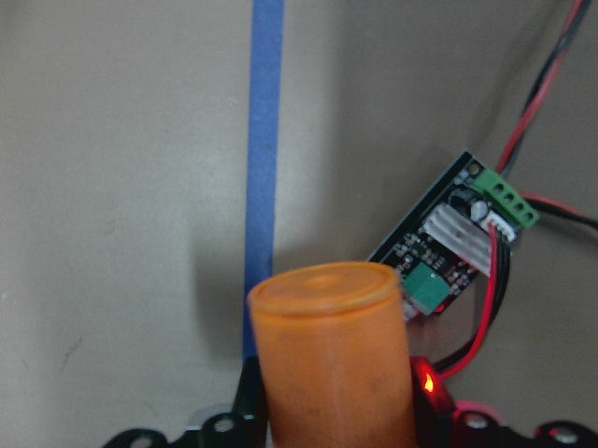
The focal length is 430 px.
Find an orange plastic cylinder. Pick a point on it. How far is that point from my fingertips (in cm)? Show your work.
Where the fingertips would meet: at (335, 380), depth: about 16.0 cm
Orange plastic cylinder: at (331, 338), depth: about 11.2 cm
Forward = object depth - fingertip depth = 11.2 - 16.0 = -4.8 cm
Right of the fingertips: about -0.5 cm
Down from the fingertips: about -2.8 cm
Distance = sqrt(forward^2 + right^2 + down^2) = sqrt((-4.8)^2 + (-0.5)^2 + (-2.8)^2) = 5.6 cm
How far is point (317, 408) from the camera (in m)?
0.112
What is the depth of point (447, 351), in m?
0.166
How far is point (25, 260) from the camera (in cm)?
15.9
